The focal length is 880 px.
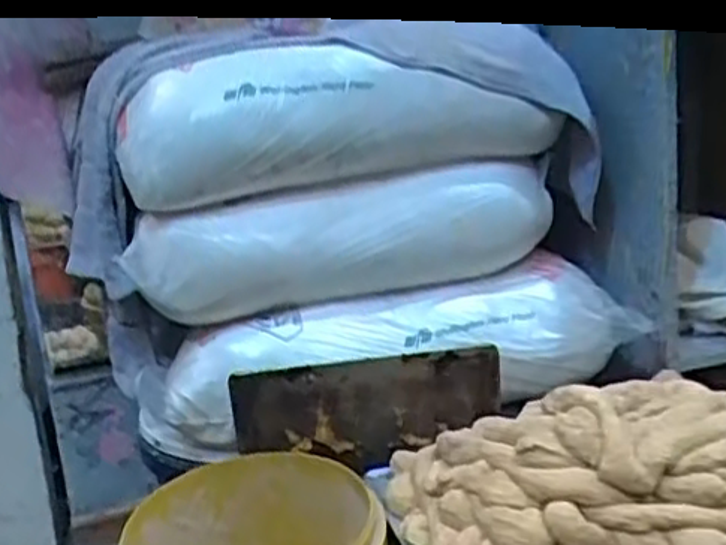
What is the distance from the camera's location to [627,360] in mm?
1190

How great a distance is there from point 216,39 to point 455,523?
0.683m

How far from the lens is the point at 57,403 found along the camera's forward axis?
1432mm

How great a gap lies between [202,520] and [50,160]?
585 mm

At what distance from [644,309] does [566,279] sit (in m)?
0.107

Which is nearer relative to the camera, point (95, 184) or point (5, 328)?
point (95, 184)

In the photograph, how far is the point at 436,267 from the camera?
1.122 meters

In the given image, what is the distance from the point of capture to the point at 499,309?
1.183 m

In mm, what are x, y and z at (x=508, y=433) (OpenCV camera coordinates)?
(153, 169, 936)

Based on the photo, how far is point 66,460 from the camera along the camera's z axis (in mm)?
1471

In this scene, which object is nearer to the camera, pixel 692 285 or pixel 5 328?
pixel 692 285

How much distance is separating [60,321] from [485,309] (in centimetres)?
152.1

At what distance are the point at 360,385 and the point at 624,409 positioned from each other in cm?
33.2

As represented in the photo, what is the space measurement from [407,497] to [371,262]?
276 mm

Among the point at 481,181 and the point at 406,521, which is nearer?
the point at 406,521

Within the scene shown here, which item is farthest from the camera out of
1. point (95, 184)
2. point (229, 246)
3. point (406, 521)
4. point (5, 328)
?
point (5, 328)

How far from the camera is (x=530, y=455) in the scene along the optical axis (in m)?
0.880

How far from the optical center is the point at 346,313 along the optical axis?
1128 millimetres

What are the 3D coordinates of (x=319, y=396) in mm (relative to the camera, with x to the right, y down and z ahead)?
(-54, 154, 1096)

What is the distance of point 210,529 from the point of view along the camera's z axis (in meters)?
1.084

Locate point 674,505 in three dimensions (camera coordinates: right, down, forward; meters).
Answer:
(0.281, 0.210, 0.810)

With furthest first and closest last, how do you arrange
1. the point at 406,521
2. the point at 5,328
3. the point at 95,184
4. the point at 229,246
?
the point at 5,328 > the point at 95,184 > the point at 229,246 > the point at 406,521

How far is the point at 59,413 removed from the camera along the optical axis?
144.1 centimetres
